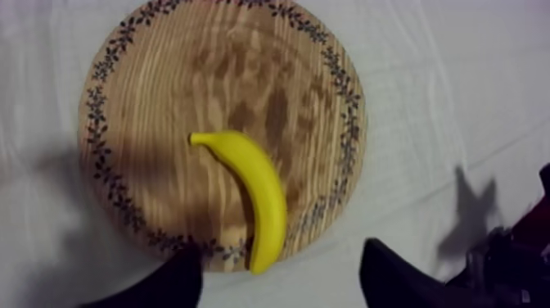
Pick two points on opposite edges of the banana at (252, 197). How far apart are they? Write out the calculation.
True size ~ 14.3 cm
Edge pixels: (221, 132), (279, 254)
Apparent size = sqrt((279 - 221)**2 + (254 - 132)**2) = 135 px
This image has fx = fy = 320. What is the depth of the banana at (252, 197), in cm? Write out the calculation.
Distance from the camera = focal length * true size / apparent size = 320 * 14.3 / 135 = 33.9 cm
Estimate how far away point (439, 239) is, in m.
0.422
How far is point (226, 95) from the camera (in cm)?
35.4
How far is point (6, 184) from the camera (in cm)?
27.0
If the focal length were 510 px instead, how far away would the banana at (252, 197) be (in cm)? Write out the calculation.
Distance from the camera = focal length * true size / apparent size = 510 * 14.3 / 135 = 54.0 cm
